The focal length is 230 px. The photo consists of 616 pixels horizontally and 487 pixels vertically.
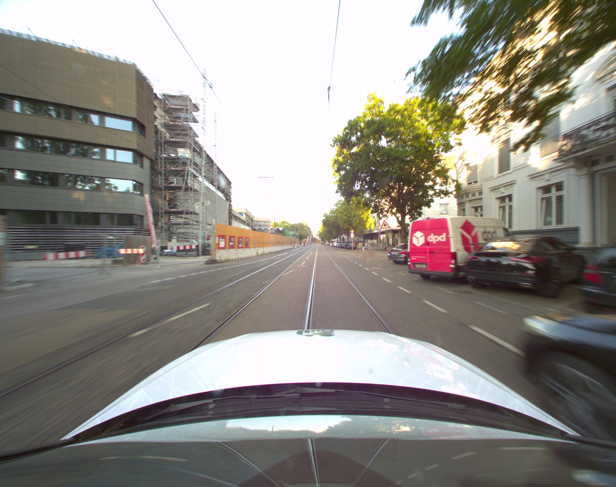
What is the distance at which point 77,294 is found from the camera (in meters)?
7.08

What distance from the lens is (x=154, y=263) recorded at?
16076 mm

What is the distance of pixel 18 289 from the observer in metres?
8.13

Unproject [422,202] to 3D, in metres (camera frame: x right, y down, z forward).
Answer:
(8.46, -2.97, 17.62)

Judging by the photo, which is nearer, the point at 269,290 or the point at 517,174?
the point at 269,290

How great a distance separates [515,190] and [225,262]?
756 inches

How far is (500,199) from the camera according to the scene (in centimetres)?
1517

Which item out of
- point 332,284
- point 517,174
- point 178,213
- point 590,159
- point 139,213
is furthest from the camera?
point 178,213

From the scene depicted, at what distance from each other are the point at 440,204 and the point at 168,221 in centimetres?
3623

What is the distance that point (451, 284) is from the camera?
8607 mm

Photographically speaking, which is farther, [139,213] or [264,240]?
[264,240]

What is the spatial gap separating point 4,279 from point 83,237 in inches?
704

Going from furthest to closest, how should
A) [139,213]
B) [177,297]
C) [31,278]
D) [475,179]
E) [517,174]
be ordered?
[139,213], [475,179], [517,174], [31,278], [177,297]

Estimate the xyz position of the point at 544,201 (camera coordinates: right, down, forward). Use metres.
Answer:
(12.46, -2.15, 12.40)

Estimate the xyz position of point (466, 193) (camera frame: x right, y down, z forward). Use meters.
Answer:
(12.25, -3.76, 18.26)

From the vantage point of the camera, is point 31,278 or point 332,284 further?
point 31,278

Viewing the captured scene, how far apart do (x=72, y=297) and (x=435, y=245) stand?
39.0ft

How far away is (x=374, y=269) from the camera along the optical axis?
12883mm

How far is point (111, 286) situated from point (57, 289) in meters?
1.60

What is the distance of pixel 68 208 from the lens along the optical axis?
21408mm

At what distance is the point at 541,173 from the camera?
12097 millimetres

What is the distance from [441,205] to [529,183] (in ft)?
68.7

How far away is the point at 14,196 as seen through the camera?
20.0m
